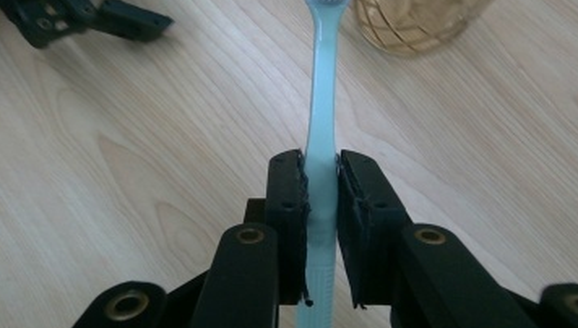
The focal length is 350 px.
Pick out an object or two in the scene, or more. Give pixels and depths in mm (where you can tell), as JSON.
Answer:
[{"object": "mug", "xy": [426, 0]}, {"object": "toothbrush", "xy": [320, 91], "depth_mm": 105}]

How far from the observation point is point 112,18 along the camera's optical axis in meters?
0.18

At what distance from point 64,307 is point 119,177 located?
0.08m

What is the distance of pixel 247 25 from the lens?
0.720ft

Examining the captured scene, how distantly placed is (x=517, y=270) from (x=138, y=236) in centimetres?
21.2

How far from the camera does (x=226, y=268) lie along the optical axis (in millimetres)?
63

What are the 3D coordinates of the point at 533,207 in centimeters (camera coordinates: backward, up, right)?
(-19.6, -2.4, 13.6)

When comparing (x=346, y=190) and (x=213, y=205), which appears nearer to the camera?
(x=346, y=190)

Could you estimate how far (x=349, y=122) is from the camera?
8.18 inches

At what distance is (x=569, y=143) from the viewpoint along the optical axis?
0.654 ft

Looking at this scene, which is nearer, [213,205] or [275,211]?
[275,211]

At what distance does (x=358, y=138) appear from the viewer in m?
0.21

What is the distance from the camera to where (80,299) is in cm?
20.0

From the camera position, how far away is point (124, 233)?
0.20 m

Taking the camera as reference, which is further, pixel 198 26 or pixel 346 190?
pixel 198 26

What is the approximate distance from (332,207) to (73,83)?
19.8 centimetres

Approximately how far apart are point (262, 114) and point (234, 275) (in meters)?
0.16

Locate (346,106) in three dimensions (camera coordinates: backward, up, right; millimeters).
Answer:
(-209, 34, 34)
